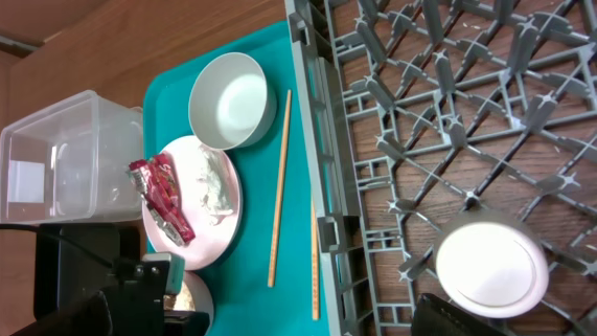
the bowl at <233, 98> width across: 11.1 cm.
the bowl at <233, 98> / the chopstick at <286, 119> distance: 8.9 cm.
